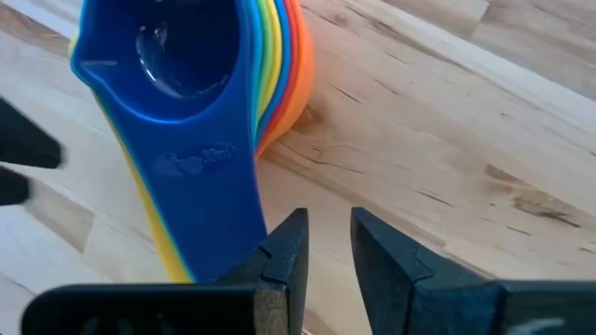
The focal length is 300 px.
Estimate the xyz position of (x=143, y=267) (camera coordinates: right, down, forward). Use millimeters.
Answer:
(-104, 64, 195)

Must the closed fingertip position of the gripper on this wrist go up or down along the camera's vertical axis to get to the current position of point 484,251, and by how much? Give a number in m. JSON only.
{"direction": "down", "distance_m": 0.024}

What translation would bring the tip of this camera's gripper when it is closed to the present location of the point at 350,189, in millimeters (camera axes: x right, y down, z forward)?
(14, -8, 52)

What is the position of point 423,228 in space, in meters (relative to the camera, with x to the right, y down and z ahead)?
(0.061, 0.031, 0.158)

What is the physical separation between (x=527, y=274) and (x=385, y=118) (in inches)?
4.20

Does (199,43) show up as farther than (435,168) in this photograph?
No

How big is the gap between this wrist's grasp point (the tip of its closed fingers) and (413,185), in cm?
6.5

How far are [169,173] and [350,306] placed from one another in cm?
12.8

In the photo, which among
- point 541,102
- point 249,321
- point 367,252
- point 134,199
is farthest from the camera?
point 134,199

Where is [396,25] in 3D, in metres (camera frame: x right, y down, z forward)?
(0.044, -0.068, 0.144)

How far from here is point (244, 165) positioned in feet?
0.309

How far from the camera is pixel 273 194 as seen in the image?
0.170 metres

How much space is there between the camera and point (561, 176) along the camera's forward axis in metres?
0.142

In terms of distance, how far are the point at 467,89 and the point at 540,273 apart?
0.324 feet

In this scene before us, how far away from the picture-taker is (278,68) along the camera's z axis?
9.5 cm

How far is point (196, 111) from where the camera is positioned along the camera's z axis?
95 mm

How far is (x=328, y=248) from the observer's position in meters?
0.169

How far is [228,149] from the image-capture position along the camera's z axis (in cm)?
9.3

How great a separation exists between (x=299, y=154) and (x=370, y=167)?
0.038 m

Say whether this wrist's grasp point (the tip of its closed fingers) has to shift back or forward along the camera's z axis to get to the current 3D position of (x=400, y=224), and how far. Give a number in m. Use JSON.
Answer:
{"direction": "forward", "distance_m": 0.050}

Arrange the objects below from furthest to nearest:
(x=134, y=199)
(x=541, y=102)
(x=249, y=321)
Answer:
(x=134, y=199) → (x=541, y=102) → (x=249, y=321)

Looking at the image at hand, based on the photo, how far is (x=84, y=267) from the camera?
205 mm

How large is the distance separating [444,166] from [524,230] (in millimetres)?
50

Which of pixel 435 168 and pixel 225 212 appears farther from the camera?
pixel 435 168

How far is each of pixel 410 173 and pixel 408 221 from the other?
0.083ft

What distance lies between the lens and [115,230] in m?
0.195

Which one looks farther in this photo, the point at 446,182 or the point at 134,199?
the point at 134,199
